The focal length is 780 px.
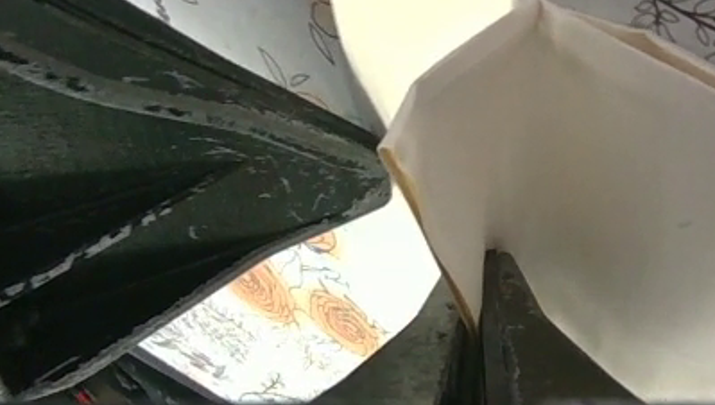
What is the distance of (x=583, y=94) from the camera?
0.373ft

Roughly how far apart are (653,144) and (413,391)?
0.054 meters

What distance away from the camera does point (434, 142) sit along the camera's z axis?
0.113 m

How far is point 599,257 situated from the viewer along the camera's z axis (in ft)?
0.410

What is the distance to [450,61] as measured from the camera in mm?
111

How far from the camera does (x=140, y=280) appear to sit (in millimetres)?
153

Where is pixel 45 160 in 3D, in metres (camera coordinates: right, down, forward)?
(-0.048, -0.007, 0.130)

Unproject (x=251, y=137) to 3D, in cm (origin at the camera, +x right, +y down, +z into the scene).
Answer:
(-1.8, -1.2, 14.0)

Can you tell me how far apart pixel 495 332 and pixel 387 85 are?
68 millimetres

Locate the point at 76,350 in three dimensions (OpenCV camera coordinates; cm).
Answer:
(-4.8, 2.5, 14.4)

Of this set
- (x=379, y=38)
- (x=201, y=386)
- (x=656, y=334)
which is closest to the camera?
(x=656, y=334)

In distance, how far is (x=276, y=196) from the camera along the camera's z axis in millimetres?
154

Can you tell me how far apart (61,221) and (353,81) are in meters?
0.060

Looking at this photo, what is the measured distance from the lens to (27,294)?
140 mm

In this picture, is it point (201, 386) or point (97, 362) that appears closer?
point (97, 362)

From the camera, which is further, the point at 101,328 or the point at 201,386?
the point at 201,386

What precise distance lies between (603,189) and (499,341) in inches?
1.40

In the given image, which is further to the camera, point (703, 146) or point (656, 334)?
point (656, 334)

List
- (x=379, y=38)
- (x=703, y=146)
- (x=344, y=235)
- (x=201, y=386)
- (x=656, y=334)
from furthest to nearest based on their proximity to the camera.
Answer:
(x=201, y=386), (x=344, y=235), (x=379, y=38), (x=656, y=334), (x=703, y=146)

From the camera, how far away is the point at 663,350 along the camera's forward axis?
128mm

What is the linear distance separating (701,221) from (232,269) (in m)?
0.089

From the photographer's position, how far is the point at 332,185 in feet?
0.515

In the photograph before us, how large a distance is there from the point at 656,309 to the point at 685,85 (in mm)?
41
